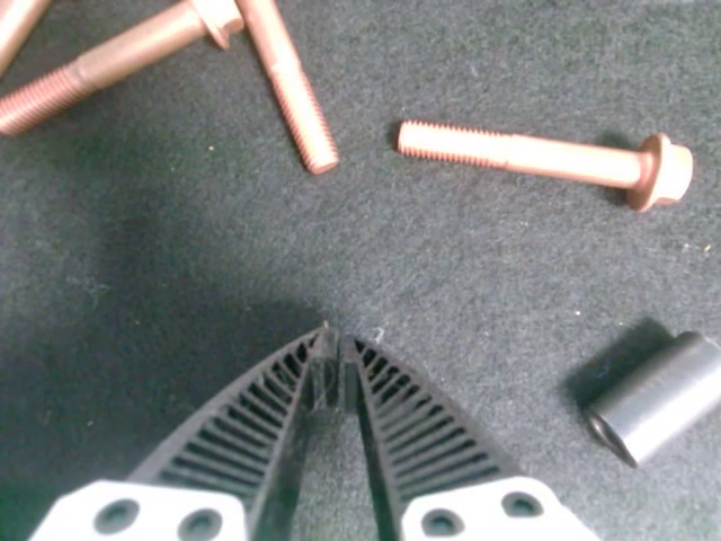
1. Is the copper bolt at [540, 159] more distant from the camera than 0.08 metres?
Yes
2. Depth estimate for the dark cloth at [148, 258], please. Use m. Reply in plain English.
The dark cloth at [148, 258] has a depth from the camera of 0.151 metres.
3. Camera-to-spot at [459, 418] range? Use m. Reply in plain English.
In camera coordinates, the spot at [459, 418] has a depth of 0.096 metres.
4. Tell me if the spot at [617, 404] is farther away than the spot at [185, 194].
No
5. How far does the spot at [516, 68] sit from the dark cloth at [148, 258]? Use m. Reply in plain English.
The distance separating the dark cloth at [148, 258] and the spot at [516, 68] is roughly 0.123 metres.
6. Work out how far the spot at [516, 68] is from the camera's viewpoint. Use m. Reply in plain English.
Judging by eye, the spot at [516, 68] is 0.154 metres from the camera.
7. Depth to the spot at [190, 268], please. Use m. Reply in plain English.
The distance between the camera and the spot at [190, 268] comes out to 0.150 metres.
